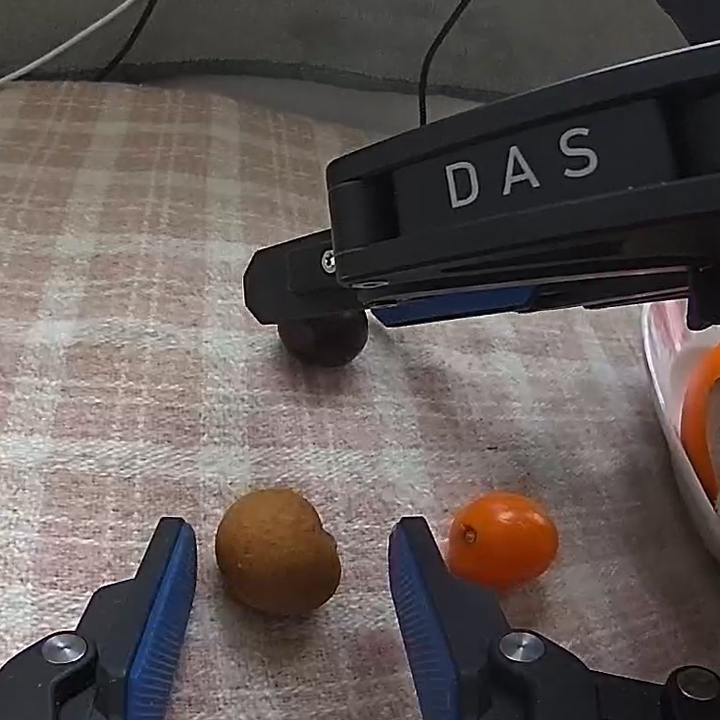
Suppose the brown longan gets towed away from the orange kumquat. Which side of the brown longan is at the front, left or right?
left
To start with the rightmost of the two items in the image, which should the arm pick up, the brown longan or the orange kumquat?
the orange kumquat
